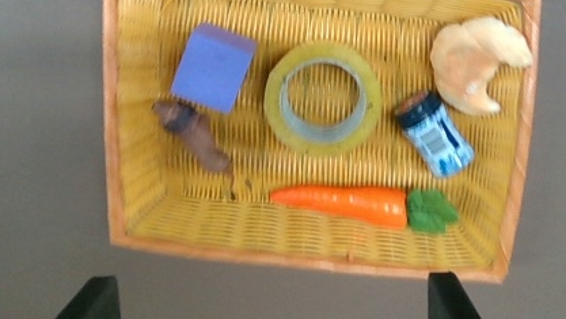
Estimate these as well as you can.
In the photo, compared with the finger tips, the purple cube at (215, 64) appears higher.
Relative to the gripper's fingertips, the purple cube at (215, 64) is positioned 0.072 m to the left, 0.047 m up and 0.320 m forward.
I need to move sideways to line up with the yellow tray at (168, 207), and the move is 0.132 m to the left.
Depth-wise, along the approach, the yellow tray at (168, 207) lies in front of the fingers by 0.373 m.
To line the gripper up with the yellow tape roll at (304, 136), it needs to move 0.009 m to the right.
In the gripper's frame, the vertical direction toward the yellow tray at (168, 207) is down.
